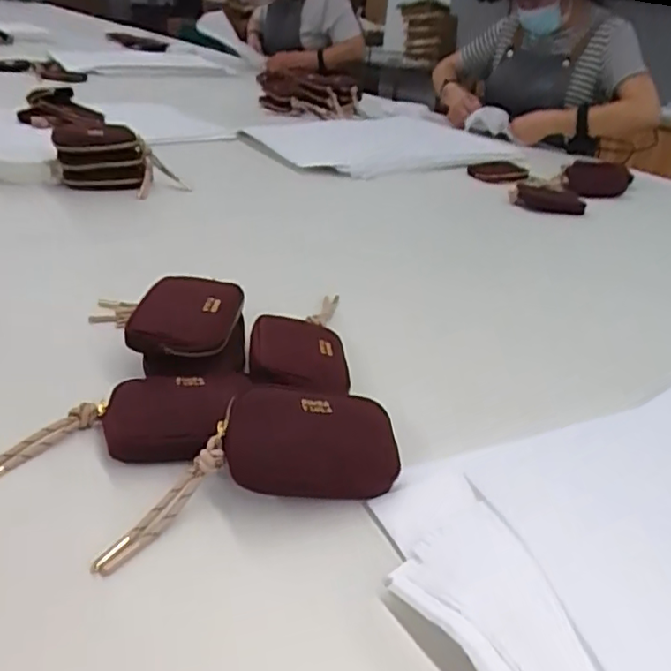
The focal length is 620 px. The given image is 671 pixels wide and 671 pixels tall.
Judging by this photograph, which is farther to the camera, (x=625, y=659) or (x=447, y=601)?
(x=625, y=659)

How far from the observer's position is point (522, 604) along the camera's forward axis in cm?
31.9

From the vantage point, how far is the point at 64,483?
403 millimetres

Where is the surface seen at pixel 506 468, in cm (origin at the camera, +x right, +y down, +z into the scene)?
(13.6, 10.6, 49.0)

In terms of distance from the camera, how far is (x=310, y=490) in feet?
1.296

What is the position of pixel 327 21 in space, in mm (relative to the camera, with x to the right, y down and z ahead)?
(-26, -1070, 2096)

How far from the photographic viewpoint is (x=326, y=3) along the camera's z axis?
81.56 inches

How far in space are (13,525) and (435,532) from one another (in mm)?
258

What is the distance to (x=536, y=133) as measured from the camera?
4.731 feet

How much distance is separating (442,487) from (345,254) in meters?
0.850

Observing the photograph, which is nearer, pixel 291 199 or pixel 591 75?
pixel 291 199

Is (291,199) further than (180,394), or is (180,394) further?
(291,199)

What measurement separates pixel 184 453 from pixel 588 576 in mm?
345

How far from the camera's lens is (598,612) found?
504mm

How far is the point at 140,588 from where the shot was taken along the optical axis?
35.0 cm

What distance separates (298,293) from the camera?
48.82 inches

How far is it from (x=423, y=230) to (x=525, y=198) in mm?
223

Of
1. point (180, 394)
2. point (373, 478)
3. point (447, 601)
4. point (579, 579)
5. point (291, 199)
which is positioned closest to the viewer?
point (447, 601)

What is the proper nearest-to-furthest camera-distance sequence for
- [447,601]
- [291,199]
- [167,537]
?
[447,601] → [167,537] → [291,199]

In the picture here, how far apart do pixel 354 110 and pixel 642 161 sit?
1328mm

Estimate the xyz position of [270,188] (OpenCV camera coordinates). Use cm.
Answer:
(-11.2, -25.5, 106.5)

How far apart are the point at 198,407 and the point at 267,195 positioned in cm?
69.9

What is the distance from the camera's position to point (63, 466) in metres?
0.416
